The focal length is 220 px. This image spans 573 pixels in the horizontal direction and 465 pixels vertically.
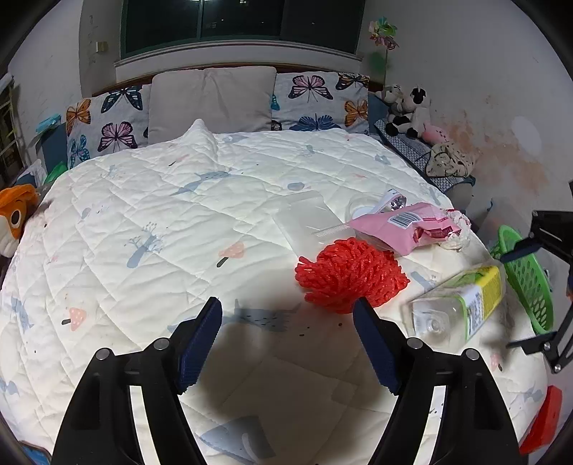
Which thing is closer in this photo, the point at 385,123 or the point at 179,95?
the point at 179,95

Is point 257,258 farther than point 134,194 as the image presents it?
No

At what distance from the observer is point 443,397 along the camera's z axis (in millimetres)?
115

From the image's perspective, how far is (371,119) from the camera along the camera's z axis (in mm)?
1123

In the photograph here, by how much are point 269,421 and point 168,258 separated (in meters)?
0.165

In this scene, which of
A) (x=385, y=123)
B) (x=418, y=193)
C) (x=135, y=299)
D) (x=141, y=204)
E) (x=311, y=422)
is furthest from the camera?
(x=385, y=123)

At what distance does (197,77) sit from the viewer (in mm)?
716

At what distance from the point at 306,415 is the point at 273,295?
0.324ft

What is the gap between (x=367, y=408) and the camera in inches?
4.62

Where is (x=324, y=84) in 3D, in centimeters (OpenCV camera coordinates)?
(19.0, -77.6, 86.0)

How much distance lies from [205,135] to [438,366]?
414 mm

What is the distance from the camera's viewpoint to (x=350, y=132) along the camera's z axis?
3.333 feet

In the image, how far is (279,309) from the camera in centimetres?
16.8

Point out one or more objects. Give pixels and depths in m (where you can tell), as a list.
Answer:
- white quilt (161, 233): 0.207 m
- green basket (528, 282)
- pink wrapper (406, 225): 0.171 m
- red mesh ball (349, 273)

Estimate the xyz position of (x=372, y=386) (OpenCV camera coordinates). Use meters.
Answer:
(0.065, 0.107, 0.129)

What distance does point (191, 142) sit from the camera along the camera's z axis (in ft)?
1.065

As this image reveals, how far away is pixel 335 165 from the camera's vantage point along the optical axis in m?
0.338

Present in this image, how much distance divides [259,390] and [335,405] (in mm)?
54
